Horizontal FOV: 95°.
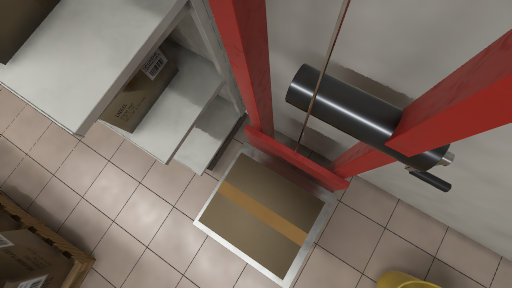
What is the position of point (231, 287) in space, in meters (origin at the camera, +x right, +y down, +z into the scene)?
(-0.148, 0.869, 1.428)

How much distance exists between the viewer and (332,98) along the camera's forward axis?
450mm

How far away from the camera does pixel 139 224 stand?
5.147 ft

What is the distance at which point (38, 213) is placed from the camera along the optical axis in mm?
1653

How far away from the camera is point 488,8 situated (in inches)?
13.79

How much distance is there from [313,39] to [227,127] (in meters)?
0.968

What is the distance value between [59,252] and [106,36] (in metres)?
1.512

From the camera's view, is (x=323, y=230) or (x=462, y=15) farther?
(x=323, y=230)

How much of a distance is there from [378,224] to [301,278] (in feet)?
1.863

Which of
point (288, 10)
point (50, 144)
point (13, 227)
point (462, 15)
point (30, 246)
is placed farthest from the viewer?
point (50, 144)

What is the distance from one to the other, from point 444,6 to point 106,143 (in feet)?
6.422

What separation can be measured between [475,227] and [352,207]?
0.573m

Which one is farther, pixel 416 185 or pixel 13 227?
pixel 13 227

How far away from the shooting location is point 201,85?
1.071m

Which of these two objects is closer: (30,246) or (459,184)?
(459,184)

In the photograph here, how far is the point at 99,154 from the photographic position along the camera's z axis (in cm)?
171.7

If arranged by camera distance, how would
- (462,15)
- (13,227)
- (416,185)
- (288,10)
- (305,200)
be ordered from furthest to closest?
(13,227) > (416,185) > (305,200) > (288,10) > (462,15)

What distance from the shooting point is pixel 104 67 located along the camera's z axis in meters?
0.591

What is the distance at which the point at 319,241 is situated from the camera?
4.731ft

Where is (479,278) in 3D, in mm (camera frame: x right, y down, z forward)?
(1251, 753, 1321)

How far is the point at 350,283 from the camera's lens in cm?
137.4

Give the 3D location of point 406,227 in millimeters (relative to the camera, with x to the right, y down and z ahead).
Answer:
(903, 501, 1415)

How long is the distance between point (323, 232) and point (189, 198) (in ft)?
2.913
